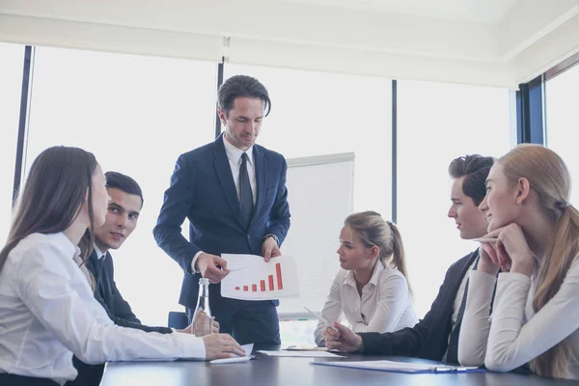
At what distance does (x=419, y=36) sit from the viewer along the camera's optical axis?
488 cm

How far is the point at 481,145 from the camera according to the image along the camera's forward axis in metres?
5.17

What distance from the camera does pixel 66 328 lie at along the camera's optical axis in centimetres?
135

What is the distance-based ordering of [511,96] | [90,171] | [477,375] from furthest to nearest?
[511,96] > [90,171] > [477,375]

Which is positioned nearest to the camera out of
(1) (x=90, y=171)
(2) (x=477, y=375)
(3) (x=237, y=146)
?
(2) (x=477, y=375)

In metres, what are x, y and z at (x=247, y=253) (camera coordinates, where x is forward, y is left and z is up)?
(2.53, 0.16, -0.23)

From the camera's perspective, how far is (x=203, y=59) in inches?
180

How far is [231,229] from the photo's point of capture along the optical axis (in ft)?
8.35

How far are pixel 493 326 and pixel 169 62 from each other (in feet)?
12.3

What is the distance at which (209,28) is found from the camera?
453 centimetres

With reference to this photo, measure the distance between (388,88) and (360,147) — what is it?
0.54 metres

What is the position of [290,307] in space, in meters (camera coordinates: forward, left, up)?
(4.39, -0.01, -0.77)

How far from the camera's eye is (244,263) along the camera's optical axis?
223cm

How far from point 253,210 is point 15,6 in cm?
264

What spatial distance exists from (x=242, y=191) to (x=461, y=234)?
2.89ft

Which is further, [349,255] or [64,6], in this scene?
[64,6]

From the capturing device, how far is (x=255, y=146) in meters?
2.76

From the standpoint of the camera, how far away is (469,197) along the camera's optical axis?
223cm

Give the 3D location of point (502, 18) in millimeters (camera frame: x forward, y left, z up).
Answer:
(4938, -1603, 1312)

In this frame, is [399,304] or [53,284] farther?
[399,304]

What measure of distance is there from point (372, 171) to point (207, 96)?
1340 millimetres

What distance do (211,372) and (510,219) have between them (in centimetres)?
79

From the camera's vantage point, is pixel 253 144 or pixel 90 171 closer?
pixel 90 171
